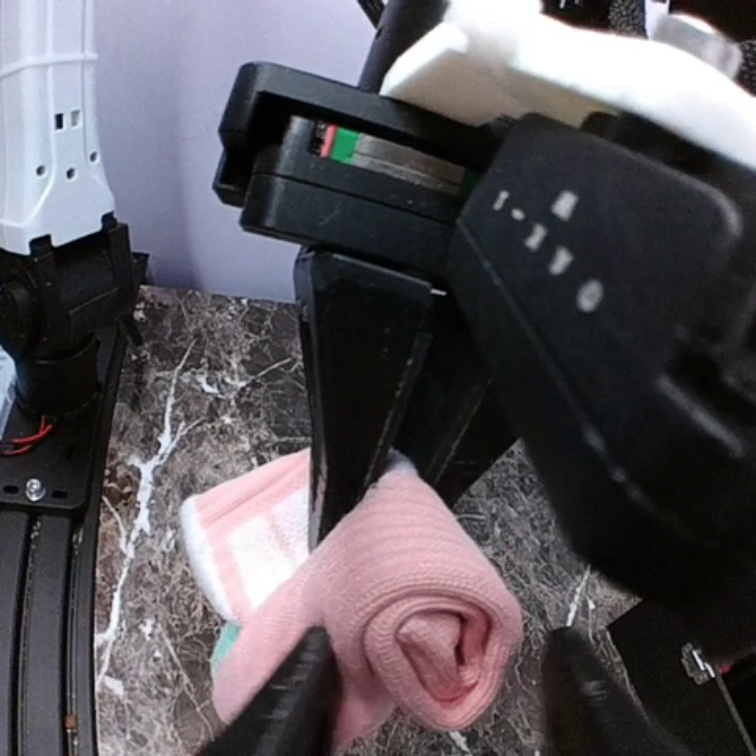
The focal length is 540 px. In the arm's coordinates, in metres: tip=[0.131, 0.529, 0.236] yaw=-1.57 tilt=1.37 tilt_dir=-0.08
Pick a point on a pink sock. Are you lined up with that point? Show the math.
Pink sock: pixel (246, 526)
Going straight down, the gripper lands at: (441, 653)
Error right in the image ≈ -0.043 m
Error up in the image ≈ 0.037 m
Image right, in the arm's axes = (cos(yaw), sin(yaw)) = (cos(-1.57), sin(-1.57)) = (0.001, -1.000)
Image up, in the arm's axes = (-sin(yaw), cos(yaw)) = (1.000, 0.001)
Move = error right × image right + error up × image up = -0.043 × (0.001, -1.000) + 0.037 × (1.000, 0.001) = (0.037, 0.043) m
New position = tip + move = (0.131, 0.529) + (0.037, 0.043) = (0.168, 0.572) m
Distance to move = √(0.037² + 0.043²) = 0.057 m
Lined up (within 0.02 m)? 0.057 ≥ 0.02, so no
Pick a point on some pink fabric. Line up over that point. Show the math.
Pink fabric: pixel (421, 618)
Going straight down, the gripper lands at: (441, 653)
Error right in the image ≈ -0.011 m
Error up in the image ≈ -0.003 m
Image right, in the arm's axes = (cos(yaw), sin(yaw)) = (cos(-1.57), sin(-1.57)) = (0.001, -1.000)
Image up, in the arm's axes = (-sin(yaw), cos(yaw)) = (1.000, 0.001)
Move = error right × image right + error up × image up = -0.011 × (0.001, -1.000) + (-0.003) × (1.000, 0.001) = (-0.003, 0.011) m
New position = tip + move = (0.131, 0.529) + (-0.003, 0.011) = (0.128, 0.540) m
Distance to move = √((-0.003)² + 0.011²) = 0.011 m
Lined up before moving (within 0.02 m)? 0.011 < 0.02, so yes
